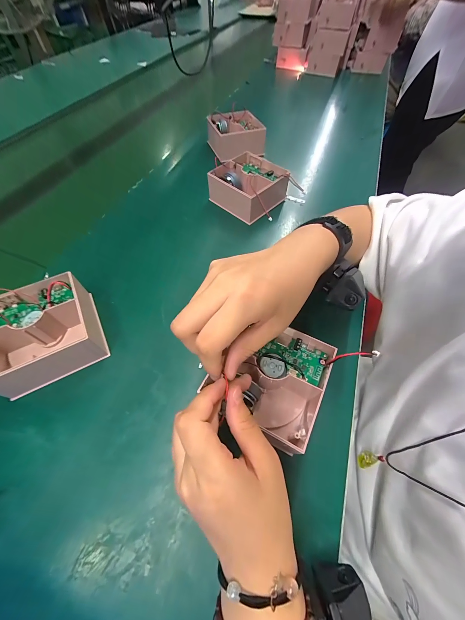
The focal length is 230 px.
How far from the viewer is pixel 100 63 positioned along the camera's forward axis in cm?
89.2

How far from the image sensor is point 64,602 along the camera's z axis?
17.8 cm

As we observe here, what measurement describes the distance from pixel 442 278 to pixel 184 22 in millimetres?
1792

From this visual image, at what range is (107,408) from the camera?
243 mm

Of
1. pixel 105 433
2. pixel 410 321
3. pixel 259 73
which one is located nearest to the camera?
pixel 105 433

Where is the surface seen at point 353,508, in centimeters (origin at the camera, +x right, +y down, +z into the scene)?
(15.2, 25.0, 29.5)

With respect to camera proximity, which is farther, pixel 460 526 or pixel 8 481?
pixel 8 481

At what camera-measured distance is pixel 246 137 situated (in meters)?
0.473

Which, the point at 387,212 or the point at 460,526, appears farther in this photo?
the point at 387,212

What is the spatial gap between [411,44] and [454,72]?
23.76 inches

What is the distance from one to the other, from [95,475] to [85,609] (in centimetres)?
8.5

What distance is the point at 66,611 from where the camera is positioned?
17.6 cm

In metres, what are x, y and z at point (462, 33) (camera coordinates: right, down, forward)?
(0.648, -0.780, 0.659)

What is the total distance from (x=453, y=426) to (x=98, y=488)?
12.15 inches

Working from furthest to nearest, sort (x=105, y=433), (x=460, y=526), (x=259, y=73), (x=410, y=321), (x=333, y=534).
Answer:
(x=259, y=73) → (x=410, y=321) → (x=105, y=433) → (x=333, y=534) → (x=460, y=526)

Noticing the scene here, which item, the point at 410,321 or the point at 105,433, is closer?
the point at 105,433

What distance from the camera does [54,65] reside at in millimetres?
860

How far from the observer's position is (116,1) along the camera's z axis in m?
1.303

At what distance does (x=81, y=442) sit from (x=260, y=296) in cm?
22.9

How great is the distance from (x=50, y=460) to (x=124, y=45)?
168.0cm

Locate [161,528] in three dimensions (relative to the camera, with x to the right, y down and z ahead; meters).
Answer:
(-0.059, 0.184, 0.197)

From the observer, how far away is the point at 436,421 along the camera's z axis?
204 millimetres

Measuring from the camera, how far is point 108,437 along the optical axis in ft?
0.752
